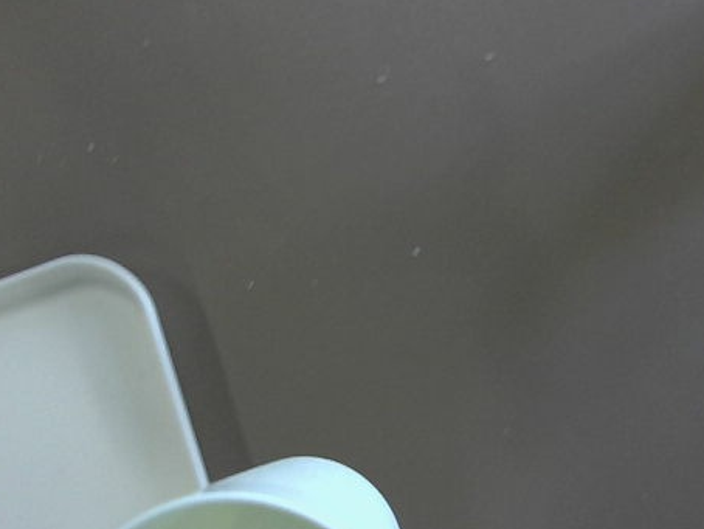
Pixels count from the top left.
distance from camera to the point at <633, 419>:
11 inches
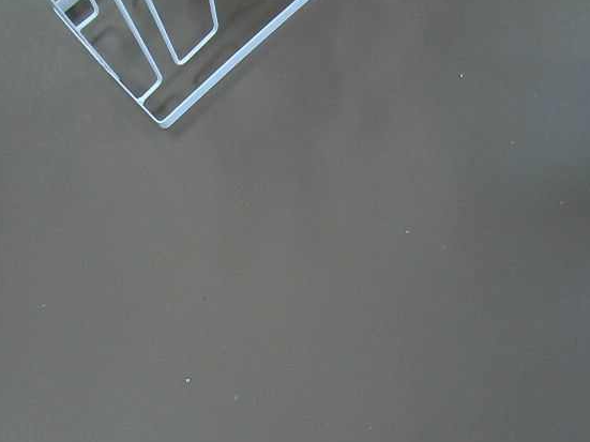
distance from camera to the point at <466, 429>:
14 inches
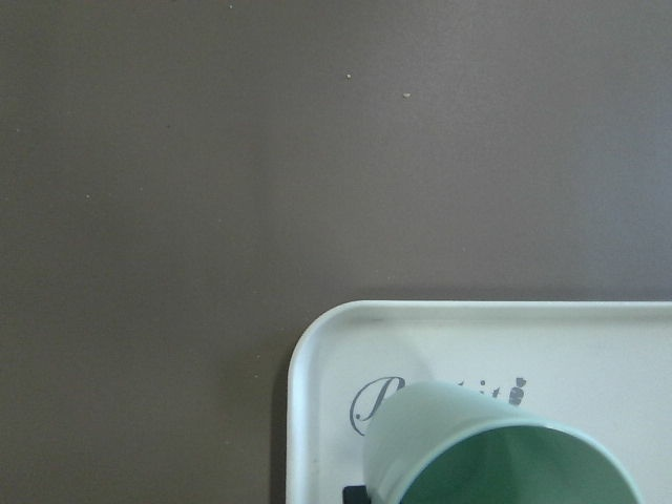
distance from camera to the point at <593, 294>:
10 inches
